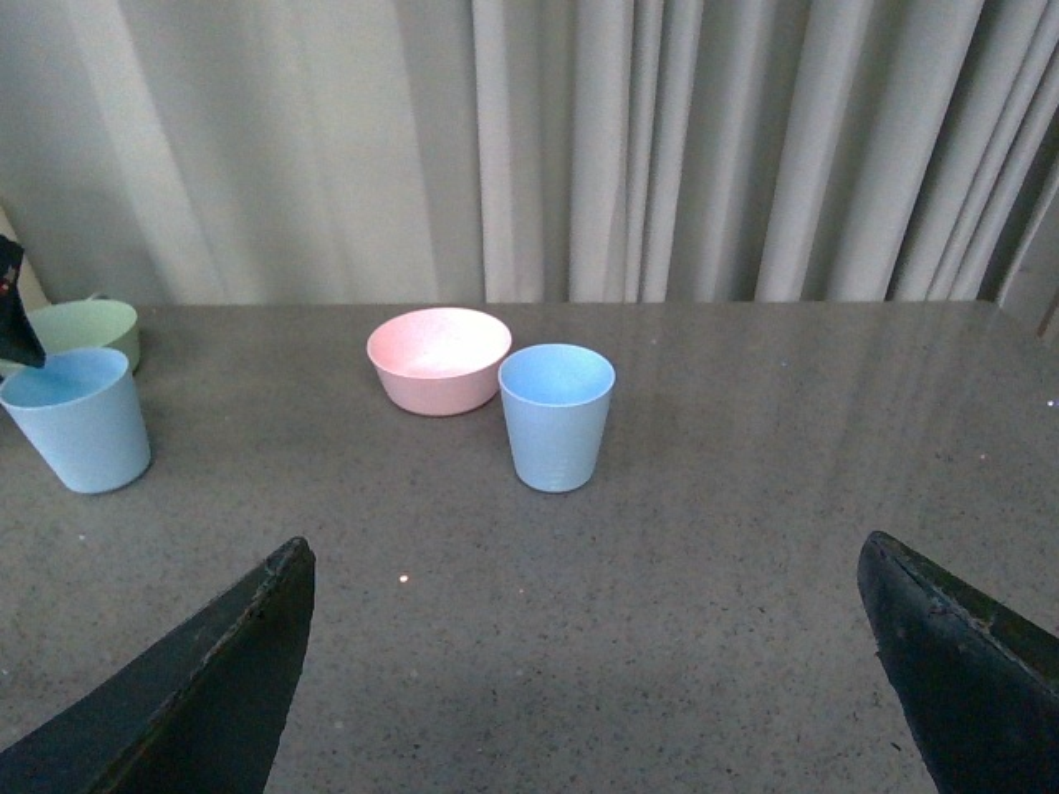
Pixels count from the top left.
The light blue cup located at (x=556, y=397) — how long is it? 104 mm
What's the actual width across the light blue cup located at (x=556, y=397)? 65 mm
